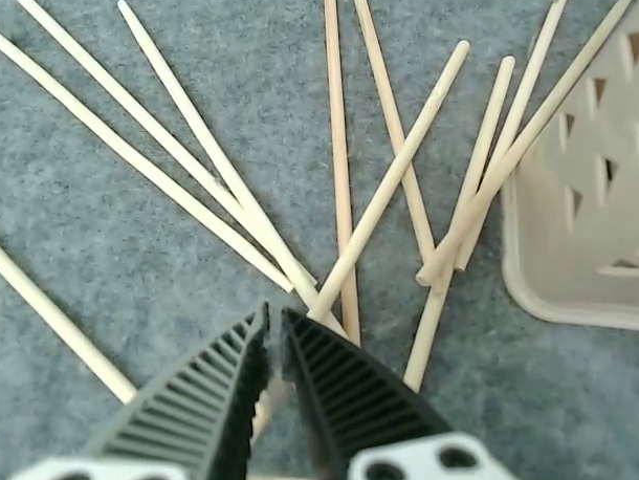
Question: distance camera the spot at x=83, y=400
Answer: 0.161 meters.

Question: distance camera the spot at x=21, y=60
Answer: 0.208 meters.

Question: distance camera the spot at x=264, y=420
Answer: 0.160 meters.

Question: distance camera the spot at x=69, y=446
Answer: 0.156 meters.

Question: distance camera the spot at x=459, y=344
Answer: 0.170 meters.

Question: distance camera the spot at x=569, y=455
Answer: 0.157 meters.

